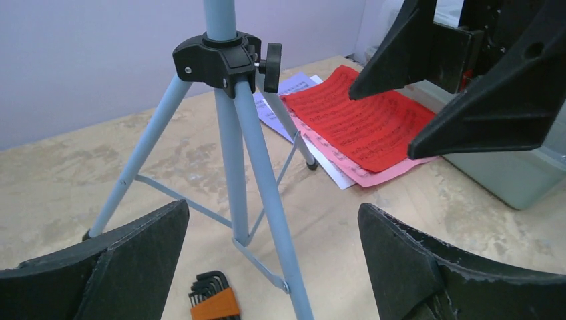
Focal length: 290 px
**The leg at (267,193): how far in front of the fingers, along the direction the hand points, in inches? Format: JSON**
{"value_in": 1.5}

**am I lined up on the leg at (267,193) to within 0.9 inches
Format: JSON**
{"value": false}

